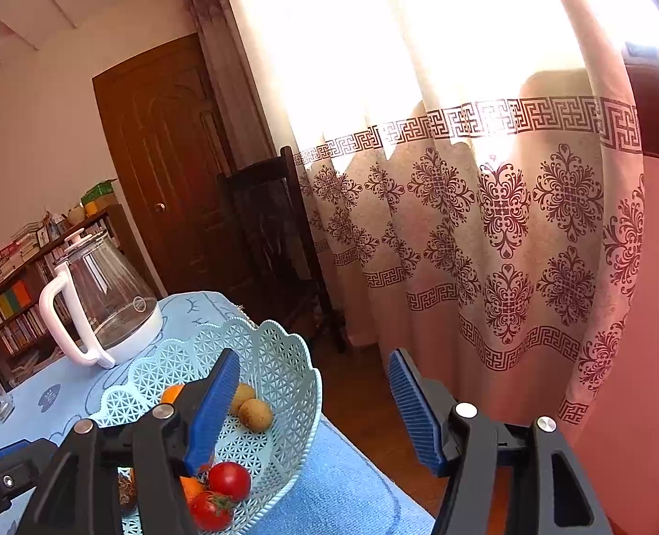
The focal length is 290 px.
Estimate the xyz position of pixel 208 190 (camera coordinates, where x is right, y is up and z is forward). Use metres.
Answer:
(-0.804, 0.525, 1.803)

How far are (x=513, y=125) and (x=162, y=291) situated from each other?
2.063 metres

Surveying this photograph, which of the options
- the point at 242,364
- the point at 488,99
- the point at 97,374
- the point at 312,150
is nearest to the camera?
the point at 242,364

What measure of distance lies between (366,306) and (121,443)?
1.077 meters

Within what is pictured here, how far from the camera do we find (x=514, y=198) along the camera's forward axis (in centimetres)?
32.7

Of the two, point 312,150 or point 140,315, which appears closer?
point 140,315

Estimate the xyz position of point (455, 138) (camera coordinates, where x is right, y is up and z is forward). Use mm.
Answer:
(198, 202, 393)

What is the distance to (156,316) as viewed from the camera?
0.395 meters

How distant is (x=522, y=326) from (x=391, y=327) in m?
0.495

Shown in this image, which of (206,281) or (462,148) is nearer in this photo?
(462,148)

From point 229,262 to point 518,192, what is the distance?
1.897 meters

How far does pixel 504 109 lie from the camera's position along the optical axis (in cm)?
28.6

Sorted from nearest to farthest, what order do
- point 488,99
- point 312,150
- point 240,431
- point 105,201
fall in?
point 240,431
point 488,99
point 312,150
point 105,201

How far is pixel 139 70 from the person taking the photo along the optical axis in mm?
1350

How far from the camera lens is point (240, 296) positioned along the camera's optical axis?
195.4 cm

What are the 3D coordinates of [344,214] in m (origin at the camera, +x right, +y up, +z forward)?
(0.056, 0.195, 1.055)

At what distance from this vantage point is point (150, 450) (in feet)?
0.167

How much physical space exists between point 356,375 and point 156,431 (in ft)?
3.579

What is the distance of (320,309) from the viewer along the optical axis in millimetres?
1277

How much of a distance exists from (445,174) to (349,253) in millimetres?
643

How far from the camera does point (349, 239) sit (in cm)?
107.7

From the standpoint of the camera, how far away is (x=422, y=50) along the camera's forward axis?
13.59 inches

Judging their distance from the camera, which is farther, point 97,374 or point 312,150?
point 312,150
